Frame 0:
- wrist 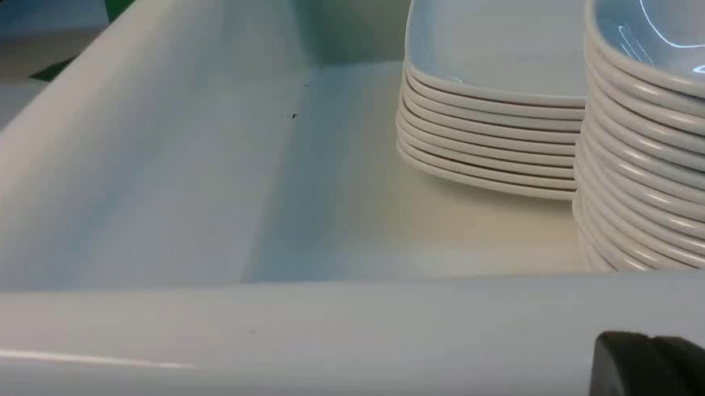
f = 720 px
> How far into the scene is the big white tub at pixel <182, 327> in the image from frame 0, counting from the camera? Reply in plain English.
The depth is 16.5 centimeters.
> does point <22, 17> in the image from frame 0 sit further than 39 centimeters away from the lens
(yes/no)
yes
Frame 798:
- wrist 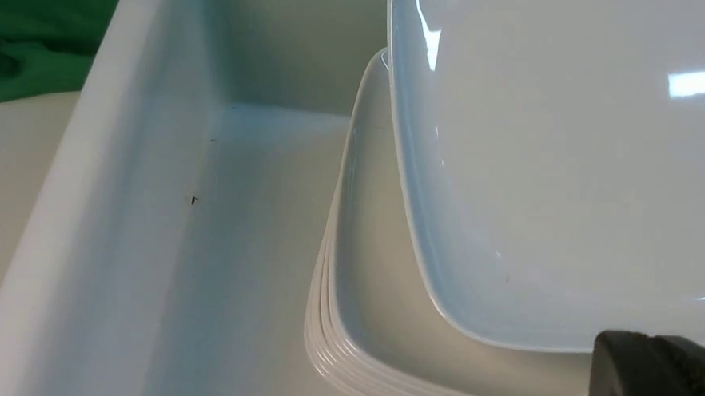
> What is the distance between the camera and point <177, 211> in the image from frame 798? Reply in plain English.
44.4 centimeters.
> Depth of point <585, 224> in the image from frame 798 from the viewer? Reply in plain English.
Roughly 33.0 centimeters from the viewpoint.
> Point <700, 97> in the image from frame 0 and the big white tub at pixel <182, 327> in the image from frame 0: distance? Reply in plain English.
About 16.8 centimeters apart.
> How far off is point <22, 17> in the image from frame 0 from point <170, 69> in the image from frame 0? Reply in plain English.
Close to 63.8 centimeters.
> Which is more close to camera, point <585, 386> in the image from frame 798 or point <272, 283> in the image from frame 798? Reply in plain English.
Point <585, 386> in the image from frame 798 is closest.
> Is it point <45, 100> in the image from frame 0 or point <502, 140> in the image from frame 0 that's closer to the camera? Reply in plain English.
Point <45, 100> in the image from frame 0, I think.
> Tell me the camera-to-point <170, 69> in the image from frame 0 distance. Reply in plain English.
Roughly 34.5 centimeters from the viewpoint.
